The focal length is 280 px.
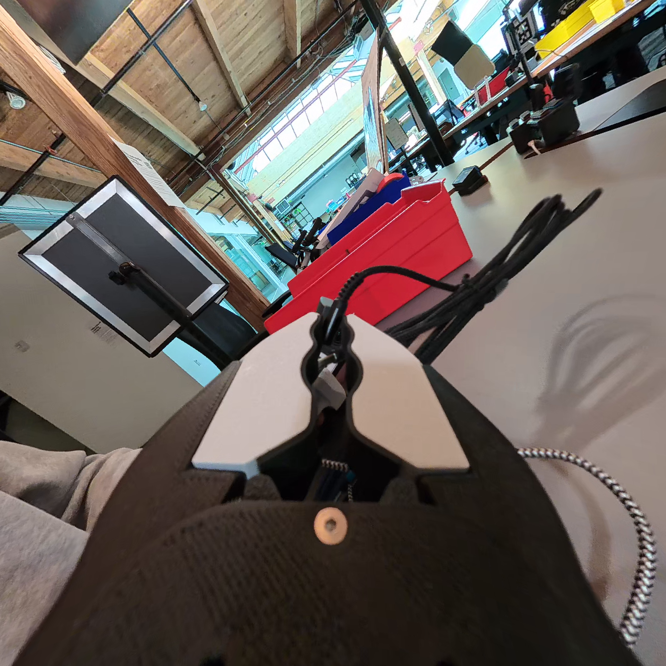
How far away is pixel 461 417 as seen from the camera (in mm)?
77

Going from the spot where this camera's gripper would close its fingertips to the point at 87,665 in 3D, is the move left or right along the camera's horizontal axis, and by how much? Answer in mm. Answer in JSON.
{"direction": "left", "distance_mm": 32}

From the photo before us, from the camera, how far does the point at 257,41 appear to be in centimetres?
425.6

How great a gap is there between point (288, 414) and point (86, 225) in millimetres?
757

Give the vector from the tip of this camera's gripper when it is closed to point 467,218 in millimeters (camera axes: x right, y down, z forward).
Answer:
(233, -192, 339)

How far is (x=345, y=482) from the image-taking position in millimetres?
169

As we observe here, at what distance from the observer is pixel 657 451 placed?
0.12 metres

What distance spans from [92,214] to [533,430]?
0.81 metres

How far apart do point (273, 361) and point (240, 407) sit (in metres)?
0.02

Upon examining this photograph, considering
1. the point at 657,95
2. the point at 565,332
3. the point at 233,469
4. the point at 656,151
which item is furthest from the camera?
the point at 657,95

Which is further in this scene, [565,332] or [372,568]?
[565,332]

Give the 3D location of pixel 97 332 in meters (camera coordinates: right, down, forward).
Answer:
(-3.084, -0.007, 3.667)

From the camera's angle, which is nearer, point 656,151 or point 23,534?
point 23,534

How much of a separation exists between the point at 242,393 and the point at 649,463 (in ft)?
0.55

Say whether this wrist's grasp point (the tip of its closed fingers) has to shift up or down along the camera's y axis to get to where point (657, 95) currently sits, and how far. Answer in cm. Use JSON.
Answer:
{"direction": "up", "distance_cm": 30.5}

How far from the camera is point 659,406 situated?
12.8cm

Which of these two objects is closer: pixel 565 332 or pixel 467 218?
pixel 565 332

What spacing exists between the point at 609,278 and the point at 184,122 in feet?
20.46

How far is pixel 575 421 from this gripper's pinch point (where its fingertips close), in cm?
13.7

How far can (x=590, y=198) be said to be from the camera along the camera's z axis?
18.0cm

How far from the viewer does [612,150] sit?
1.108 feet

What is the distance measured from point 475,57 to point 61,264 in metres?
2.79

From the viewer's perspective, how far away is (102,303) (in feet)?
2.00

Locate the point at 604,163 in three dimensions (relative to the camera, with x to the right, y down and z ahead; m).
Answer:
(0.316, -0.197, 0.325)

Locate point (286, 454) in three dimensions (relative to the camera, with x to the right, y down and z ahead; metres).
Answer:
(-0.011, 0.029, 0.068)

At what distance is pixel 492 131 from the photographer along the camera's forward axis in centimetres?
260.7

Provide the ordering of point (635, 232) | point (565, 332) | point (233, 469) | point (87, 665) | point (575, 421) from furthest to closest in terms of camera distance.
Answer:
1. point (635, 232)
2. point (565, 332)
3. point (575, 421)
4. point (233, 469)
5. point (87, 665)
